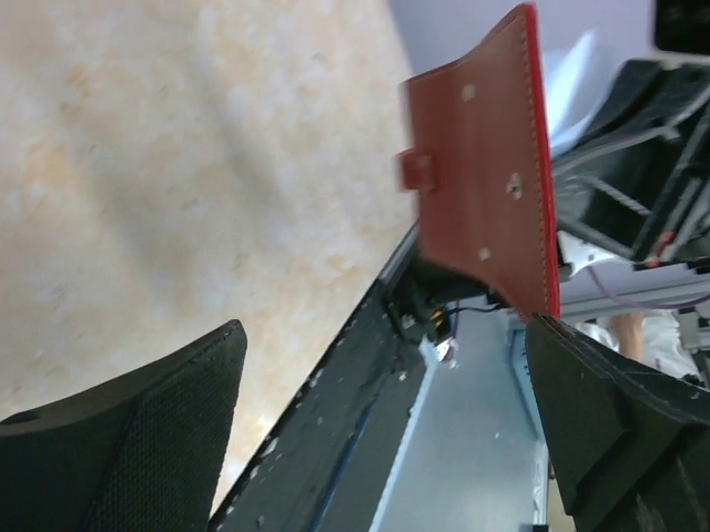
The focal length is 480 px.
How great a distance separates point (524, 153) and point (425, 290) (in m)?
0.354

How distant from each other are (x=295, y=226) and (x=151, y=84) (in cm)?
13.0

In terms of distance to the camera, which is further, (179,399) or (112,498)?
(179,399)

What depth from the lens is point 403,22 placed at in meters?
0.678

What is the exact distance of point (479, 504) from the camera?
54.3 centimetres

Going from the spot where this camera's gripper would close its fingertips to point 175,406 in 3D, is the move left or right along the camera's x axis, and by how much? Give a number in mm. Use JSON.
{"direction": "left", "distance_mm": 48}

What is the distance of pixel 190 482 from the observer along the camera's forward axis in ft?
0.354

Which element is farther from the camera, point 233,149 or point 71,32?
point 233,149

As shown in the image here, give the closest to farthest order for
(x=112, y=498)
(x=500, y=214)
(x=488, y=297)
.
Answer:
(x=112, y=498), (x=500, y=214), (x=488, y=297)

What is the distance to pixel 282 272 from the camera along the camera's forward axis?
1.082 feet

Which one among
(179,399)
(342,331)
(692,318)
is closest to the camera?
(179,399)

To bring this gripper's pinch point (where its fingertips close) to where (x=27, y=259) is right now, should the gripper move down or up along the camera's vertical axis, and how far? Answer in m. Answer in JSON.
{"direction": "up", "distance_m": 0.022}

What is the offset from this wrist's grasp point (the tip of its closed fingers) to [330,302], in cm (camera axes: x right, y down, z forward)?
(-3.1, 0.9, 22.5)

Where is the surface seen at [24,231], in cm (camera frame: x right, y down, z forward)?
(-12.9, -1.4, 19.7)

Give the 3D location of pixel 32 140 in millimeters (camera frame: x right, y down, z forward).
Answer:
(-132, -52, 206)

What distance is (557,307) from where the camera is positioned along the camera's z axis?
14.7 centimetres

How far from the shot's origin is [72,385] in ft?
0.656

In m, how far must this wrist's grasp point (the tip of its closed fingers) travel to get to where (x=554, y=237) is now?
0.057

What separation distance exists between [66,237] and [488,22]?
24.52 inches

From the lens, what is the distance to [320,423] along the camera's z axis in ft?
1.078

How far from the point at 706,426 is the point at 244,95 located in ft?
1.073

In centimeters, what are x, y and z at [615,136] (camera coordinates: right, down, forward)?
(12.3, -6.1, 21.7)

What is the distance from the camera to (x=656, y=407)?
0.260 feet

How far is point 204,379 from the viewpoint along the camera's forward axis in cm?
11.4

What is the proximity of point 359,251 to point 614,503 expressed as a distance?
1.150ft

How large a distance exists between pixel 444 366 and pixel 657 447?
46.9cm
